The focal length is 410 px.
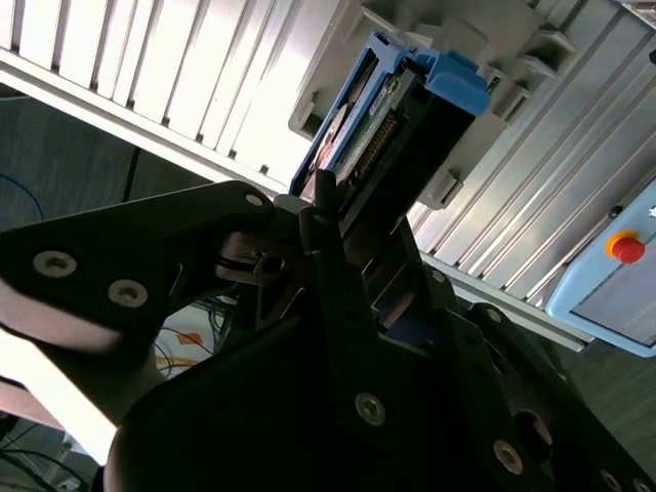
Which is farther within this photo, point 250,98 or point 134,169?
point 134,169

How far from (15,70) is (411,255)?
1.626 feet

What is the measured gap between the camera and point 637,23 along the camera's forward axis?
1.274ft

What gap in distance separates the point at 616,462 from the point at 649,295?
1.848 ft

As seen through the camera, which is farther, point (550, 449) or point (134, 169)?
point (134, 169)

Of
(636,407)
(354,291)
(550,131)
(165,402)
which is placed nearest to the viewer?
(165,402)

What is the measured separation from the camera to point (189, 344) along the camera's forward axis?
1.55m

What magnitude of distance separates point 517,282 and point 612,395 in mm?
1933

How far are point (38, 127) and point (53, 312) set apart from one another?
153.9cm

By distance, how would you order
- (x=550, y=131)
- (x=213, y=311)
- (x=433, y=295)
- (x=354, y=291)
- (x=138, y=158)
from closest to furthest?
(x=354, y=291), (x=433, y=295), (x=550, y=131), (x=138, y=158), (x=213, y=311)

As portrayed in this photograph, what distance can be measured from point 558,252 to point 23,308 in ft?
1.88

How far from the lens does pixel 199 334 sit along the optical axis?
1523 mm

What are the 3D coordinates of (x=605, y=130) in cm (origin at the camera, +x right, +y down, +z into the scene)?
(30.5, -12.4, 44.1)

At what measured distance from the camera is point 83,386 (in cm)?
6.6

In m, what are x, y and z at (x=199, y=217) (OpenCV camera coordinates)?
(-0.030, -0.006, 0.096)

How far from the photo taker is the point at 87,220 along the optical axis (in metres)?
0.08

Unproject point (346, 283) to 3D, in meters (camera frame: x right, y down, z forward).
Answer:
(0.005, 0.009, 0.095)

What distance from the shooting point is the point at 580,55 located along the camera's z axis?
1.322 ft

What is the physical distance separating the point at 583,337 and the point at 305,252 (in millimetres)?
638

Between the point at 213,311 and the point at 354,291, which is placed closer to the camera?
the point at 354,291

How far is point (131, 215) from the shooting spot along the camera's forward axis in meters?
0.09

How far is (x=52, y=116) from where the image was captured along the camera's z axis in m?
1.25

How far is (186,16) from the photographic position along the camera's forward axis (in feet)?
1.29
